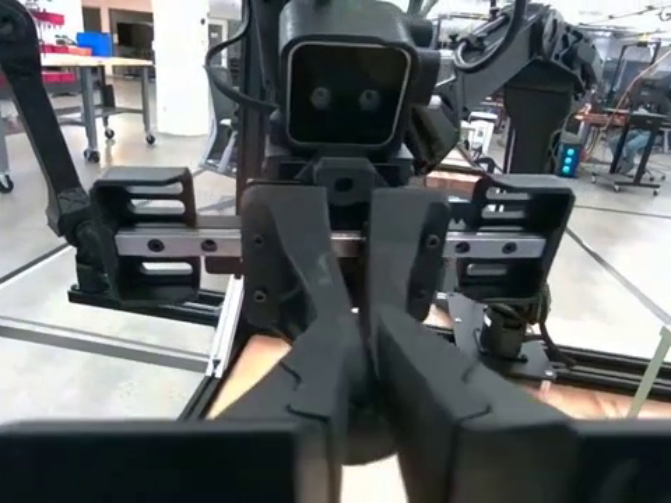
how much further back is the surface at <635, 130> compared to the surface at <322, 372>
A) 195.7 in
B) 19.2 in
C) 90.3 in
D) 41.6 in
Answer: A
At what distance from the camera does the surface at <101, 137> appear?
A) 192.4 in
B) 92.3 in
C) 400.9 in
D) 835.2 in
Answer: A
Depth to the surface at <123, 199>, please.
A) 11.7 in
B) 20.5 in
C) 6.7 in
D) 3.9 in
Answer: C
